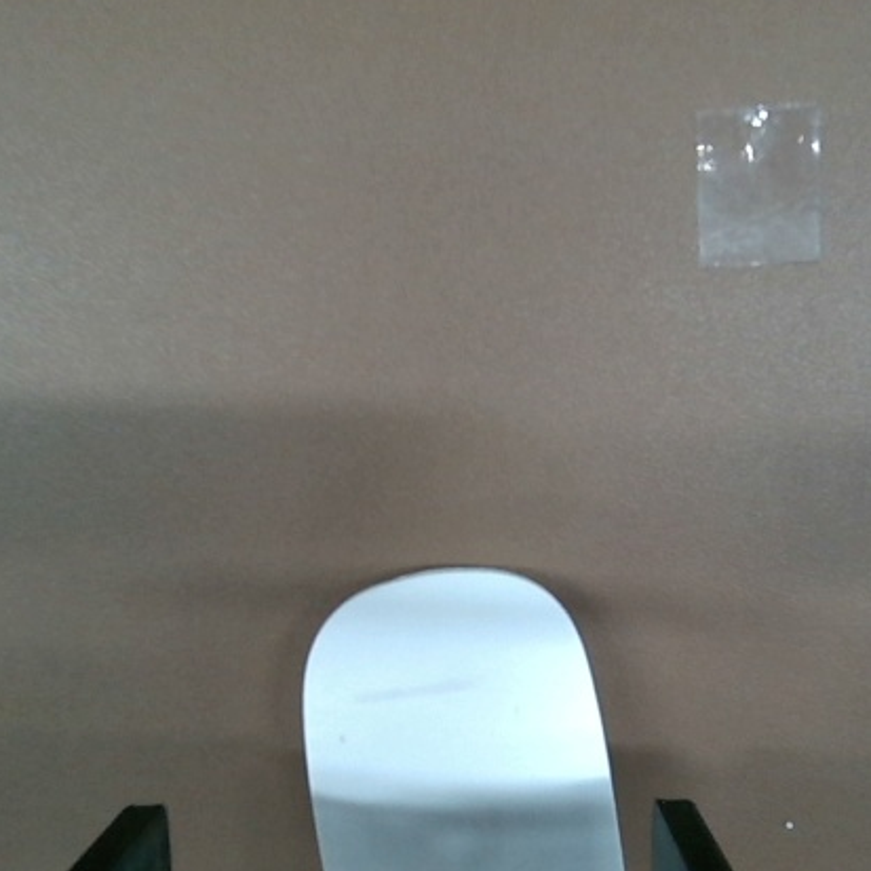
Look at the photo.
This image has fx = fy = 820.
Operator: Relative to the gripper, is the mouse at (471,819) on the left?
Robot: no
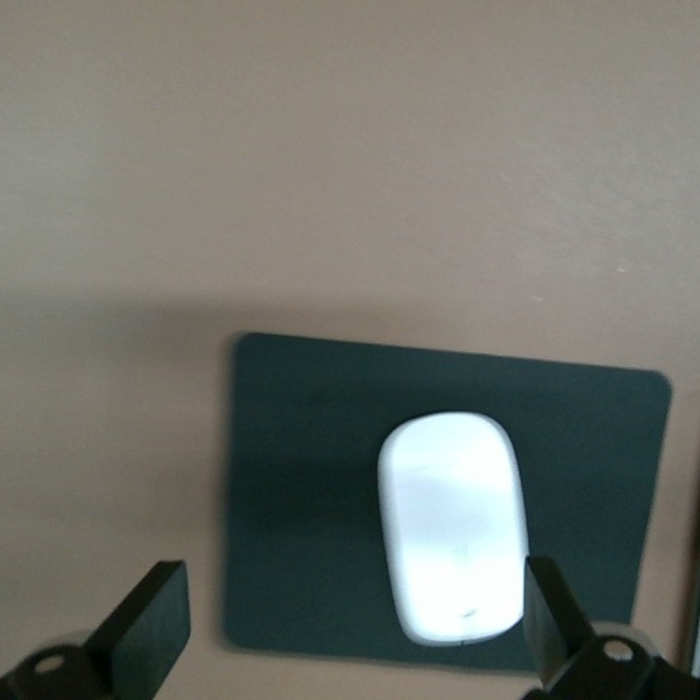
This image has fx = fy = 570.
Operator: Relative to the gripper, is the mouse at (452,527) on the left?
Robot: no
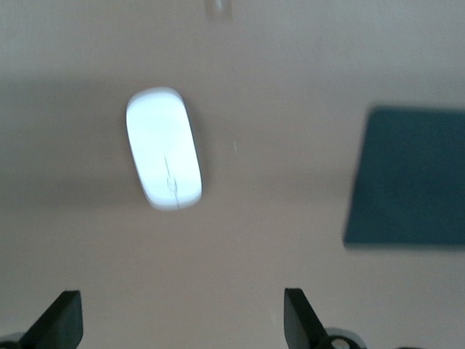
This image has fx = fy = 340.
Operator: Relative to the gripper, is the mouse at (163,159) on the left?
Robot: yes
